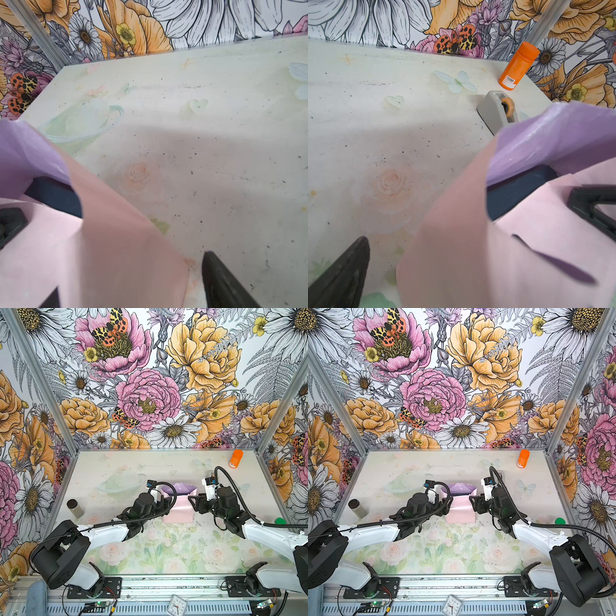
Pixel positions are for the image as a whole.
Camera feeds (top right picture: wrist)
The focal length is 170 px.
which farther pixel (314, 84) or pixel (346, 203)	pixel (314, 84)
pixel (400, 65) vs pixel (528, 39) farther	pixel (528, 39)
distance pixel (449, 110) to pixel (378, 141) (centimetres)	16.6
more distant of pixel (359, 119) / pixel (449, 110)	pixel (449, 110)
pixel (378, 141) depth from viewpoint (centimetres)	25.1
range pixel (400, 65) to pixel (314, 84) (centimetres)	18.3
